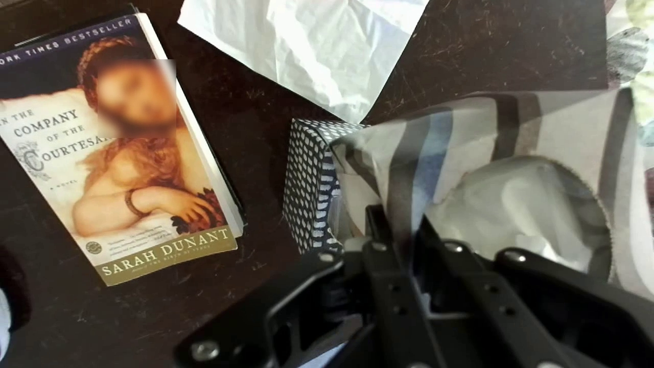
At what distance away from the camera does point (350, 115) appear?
414mm

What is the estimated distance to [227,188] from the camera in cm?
36.3

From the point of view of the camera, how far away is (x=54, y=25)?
1.029 feet

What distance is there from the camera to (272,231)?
0.439 m

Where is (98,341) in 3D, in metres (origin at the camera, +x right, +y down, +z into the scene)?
(-0.257, 0.172, 0.417)

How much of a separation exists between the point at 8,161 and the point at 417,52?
41.0cm

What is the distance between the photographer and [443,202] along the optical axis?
6.28 inches

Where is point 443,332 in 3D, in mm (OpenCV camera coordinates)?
(27, 35, 91)

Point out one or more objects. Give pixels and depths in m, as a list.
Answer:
- striped box (470,122): 0.166 m

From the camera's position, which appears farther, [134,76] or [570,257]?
[134,76]

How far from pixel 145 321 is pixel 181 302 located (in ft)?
0.143

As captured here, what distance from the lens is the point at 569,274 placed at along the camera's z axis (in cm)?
11.0

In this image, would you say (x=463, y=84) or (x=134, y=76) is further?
(x=463, y=84)

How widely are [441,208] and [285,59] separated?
268 mm

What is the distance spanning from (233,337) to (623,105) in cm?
16.7

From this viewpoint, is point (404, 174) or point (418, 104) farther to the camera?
point (418, 104)

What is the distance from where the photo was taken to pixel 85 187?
0.312 m

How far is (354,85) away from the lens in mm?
403
